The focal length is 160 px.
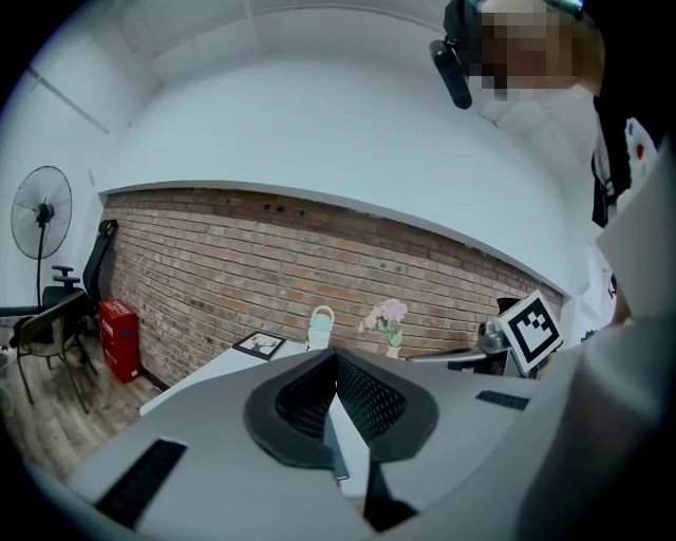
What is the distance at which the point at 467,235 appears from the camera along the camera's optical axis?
0.670 metres

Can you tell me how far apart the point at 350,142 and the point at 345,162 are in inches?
5.27

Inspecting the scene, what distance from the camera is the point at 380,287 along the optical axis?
77.0 centimetres

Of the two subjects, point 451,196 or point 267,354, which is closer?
point 267,354

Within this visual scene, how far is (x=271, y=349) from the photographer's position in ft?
1.870

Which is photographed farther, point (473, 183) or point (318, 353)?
point (473, 183)

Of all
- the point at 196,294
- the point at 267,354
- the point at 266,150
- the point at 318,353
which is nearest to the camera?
the point at 318,353

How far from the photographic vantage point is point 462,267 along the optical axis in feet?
2.639

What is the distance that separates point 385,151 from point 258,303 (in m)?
0.983

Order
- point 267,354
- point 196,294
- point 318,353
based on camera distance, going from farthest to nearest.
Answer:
point 196,294 > point 267,354 > point 318,353

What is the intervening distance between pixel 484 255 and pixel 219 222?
163.4 centimetres

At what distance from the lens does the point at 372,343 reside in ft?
2.447

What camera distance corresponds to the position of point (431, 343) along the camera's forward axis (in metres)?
0.760

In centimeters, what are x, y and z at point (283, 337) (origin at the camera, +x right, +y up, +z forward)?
(-25.7, -33.3, 72.6)

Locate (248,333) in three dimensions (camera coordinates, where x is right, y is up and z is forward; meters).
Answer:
(-0.442, -0.323, 0.718)

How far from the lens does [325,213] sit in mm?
783

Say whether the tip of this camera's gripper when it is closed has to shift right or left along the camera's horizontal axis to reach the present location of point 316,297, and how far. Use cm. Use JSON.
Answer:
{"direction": "left", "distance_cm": 10.2}

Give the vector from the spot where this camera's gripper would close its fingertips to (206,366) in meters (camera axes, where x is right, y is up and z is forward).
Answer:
(-0.389, -0.230, 0.239)

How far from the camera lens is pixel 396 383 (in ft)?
0.201

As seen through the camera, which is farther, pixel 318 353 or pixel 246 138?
pixel 246 138

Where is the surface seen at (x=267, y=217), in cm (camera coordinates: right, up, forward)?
(-35.5, 27.5, 76.9)

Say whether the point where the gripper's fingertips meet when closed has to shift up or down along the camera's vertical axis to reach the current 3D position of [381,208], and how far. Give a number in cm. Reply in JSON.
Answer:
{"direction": "up", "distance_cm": 32.9}

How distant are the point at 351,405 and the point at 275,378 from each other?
0.054 metres

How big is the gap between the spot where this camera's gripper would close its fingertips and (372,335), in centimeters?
71.7

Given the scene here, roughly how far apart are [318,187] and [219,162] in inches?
22.87

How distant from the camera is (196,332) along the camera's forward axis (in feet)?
2.293

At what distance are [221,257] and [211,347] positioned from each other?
50.3 cm
